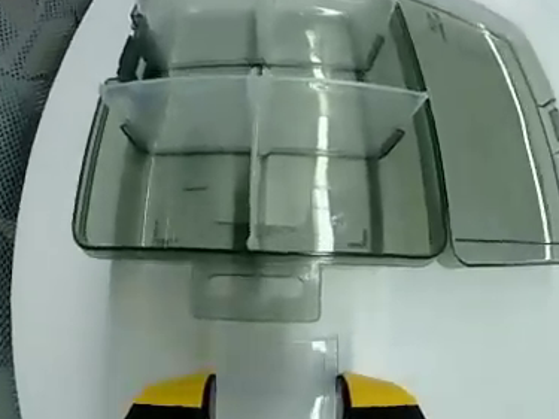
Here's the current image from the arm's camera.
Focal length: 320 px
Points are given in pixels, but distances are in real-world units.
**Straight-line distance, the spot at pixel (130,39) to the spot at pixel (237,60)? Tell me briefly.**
I get 2.5 inches.

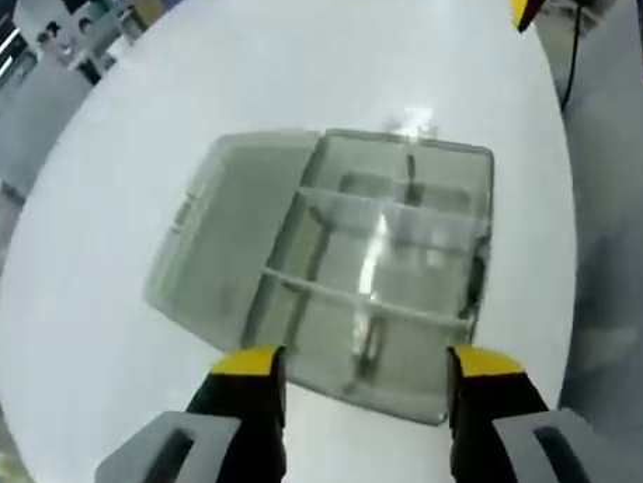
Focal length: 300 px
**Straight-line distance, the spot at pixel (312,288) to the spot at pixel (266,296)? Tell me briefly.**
I get 1.2 inches.

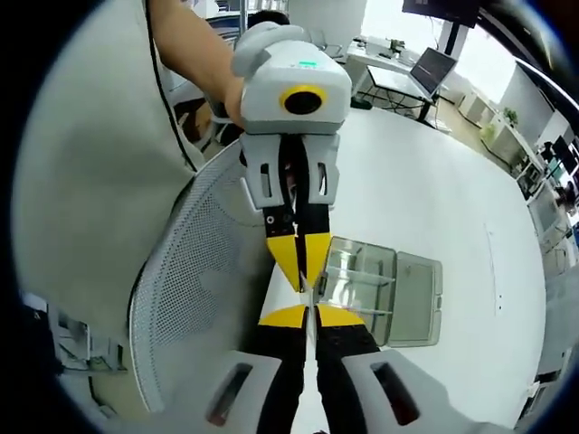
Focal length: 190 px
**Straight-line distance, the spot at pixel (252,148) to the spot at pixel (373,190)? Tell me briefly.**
I get 13.5 inches.

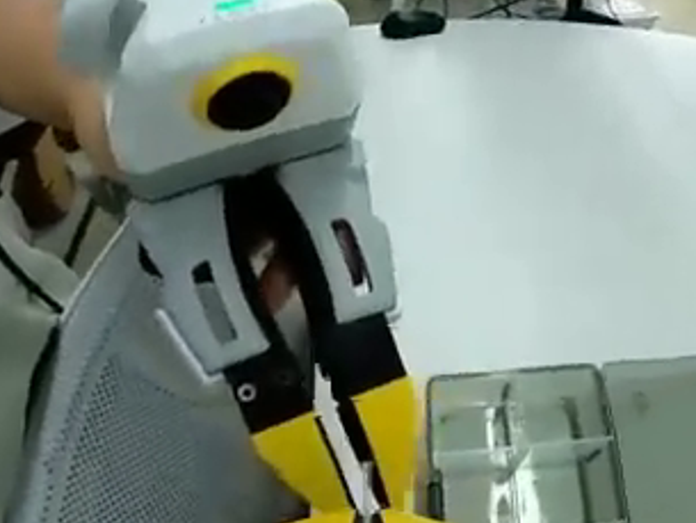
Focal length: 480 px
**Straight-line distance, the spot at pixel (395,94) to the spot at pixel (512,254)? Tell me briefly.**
I get 11.1 inches.

